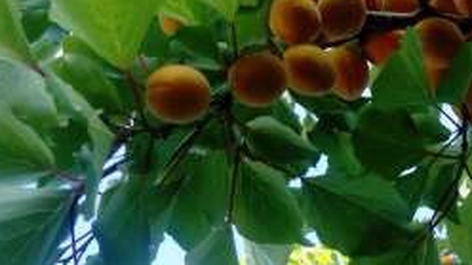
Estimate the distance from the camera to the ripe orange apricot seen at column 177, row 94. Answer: 67.1 centimetres
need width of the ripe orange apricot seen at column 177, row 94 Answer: 3.5 centimetres
